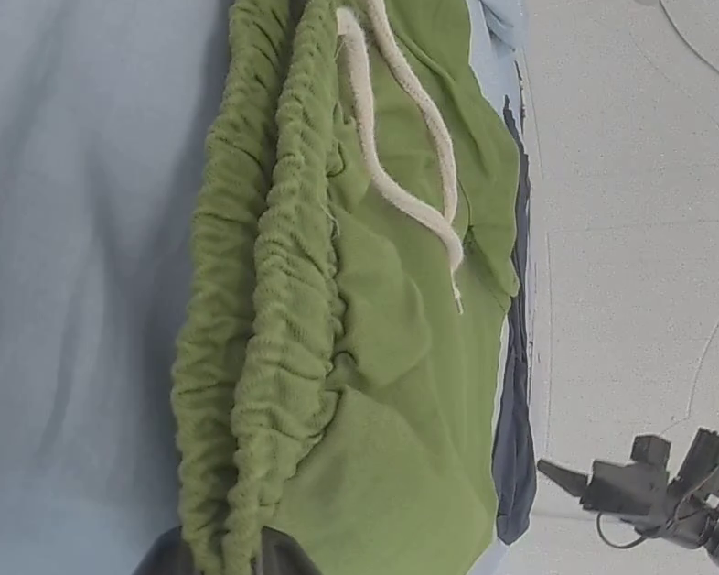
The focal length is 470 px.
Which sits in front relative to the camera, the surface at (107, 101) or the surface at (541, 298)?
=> surface at (107, 101)
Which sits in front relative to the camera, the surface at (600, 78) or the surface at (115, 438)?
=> surface at (115, 438)
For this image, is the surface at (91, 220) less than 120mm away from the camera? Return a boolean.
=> true
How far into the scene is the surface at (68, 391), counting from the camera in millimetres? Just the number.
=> 78
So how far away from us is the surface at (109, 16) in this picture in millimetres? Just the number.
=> 86
